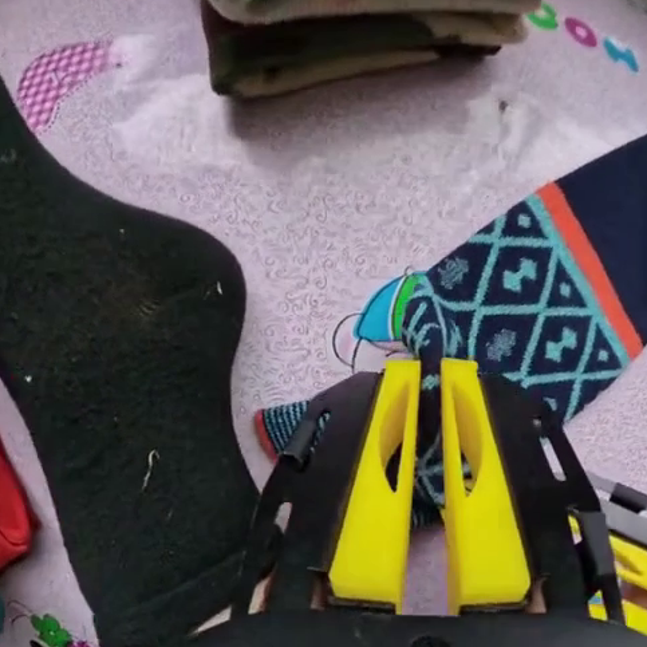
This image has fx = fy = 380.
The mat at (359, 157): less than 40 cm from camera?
Yes
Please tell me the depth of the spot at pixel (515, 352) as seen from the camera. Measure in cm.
23.3 cm
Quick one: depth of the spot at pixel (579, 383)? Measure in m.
0.233 m
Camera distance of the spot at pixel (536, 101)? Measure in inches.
10.0 in
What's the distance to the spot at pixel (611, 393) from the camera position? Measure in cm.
24.4 cm
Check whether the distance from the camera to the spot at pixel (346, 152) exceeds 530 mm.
No
